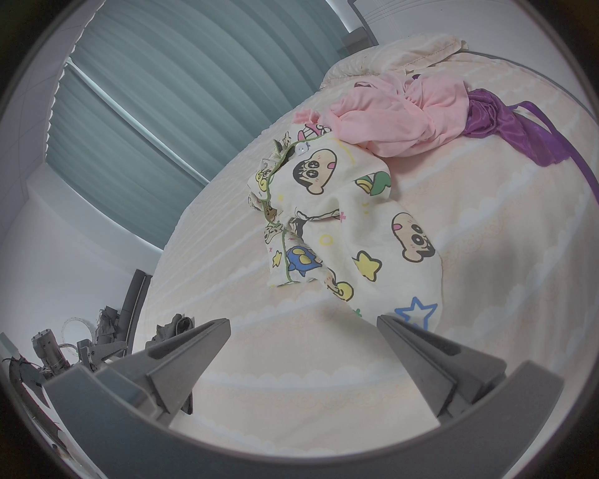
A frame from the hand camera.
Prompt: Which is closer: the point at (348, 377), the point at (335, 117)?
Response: the point at (348, 377)

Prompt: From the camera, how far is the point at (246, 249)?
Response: about 277mm

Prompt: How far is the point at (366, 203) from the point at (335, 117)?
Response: about 106mm

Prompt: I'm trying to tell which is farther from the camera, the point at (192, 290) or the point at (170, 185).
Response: the point at (170, 185)

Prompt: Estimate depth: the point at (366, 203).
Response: about 121mm

